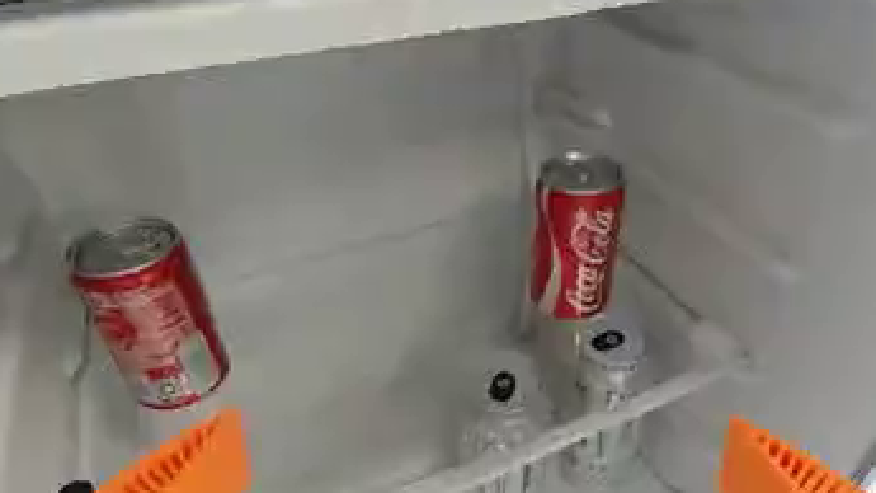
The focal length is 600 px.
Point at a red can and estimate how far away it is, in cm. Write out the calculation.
Position in the image: (153, 321)
Edge pixels: (114, 229), (186, 409)
Size in the image = √((186 - 114)² + (409 - 229)²) = 194 px
Real size ≈ 11.0 cm
Depth = focal length · real size / size in the image = 600 · 11.0 / 194 = 34.0 cm
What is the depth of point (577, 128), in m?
0.485
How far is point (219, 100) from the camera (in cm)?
41.3
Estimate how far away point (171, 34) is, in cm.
14.9
